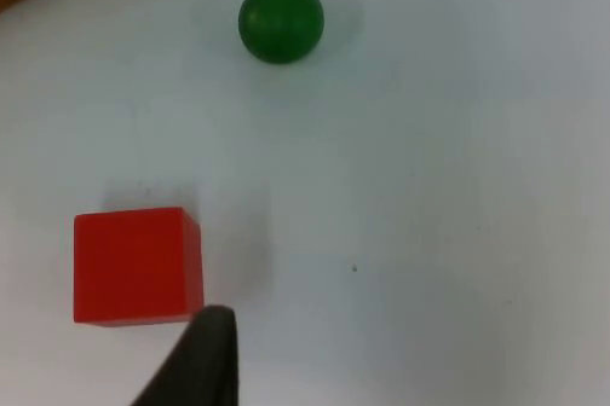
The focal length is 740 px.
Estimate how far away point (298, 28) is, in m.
0.360
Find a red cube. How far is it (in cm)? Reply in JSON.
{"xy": [138, 266], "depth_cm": 31.7}
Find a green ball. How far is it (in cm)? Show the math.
Pixel: (281, 22)
Edge pixels: (239, 21), (323, 21)
Apparent span = 323 − 239 = 84 px
Real span ≈ 4.2 cm
Distance from the camera = focal length × real span / apparent span = 740 × 4.2 / 84 = 37.0 cm
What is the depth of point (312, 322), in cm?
35.4
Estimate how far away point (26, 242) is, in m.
0.377
